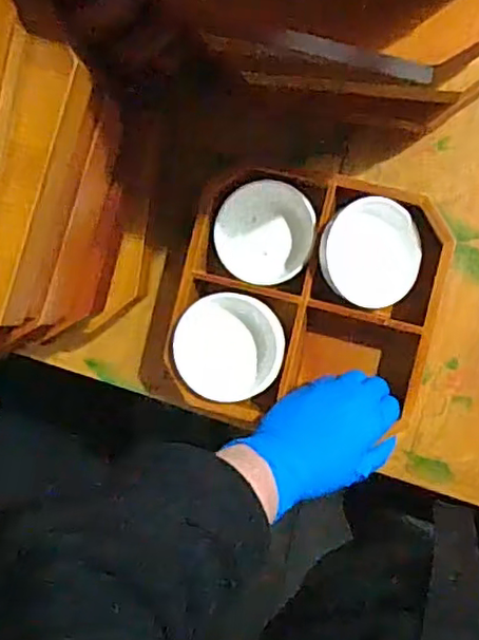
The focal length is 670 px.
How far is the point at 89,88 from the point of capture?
1.292 feet

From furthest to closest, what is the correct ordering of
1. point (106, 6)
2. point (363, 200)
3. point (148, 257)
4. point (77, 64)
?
point (148, 257) → point (363, 200) → point (106, 6) → point (77, 64)

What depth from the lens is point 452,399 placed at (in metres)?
0.551

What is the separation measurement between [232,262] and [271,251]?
36 mm

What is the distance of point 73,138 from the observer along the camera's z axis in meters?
0.398

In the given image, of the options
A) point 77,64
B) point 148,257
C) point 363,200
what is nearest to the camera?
point 77,64

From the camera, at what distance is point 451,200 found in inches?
21.44

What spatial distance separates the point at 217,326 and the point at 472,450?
0.236m

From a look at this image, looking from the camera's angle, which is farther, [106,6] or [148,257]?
[148,257]

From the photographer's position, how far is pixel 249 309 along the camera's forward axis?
551 millimetres

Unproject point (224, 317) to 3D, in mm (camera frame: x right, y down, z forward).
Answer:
(-11, -3, 552)

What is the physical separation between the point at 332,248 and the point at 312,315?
7.3 centimetres

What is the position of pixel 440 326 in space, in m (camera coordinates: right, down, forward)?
(0.170, 0.005, 0.550)

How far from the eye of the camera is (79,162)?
423 millimetres

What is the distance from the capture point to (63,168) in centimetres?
40.1

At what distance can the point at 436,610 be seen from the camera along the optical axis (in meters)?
0.357

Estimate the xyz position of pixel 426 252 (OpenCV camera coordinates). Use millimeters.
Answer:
(151, -54, 524)

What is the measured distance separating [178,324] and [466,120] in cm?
29.6

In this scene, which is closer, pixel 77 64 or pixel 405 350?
pixel 77 64

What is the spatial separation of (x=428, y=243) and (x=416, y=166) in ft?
0.253

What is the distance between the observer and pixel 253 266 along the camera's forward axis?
0.567m

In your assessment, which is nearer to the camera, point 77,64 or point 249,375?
point 77,64

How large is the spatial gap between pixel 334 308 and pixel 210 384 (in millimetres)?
118
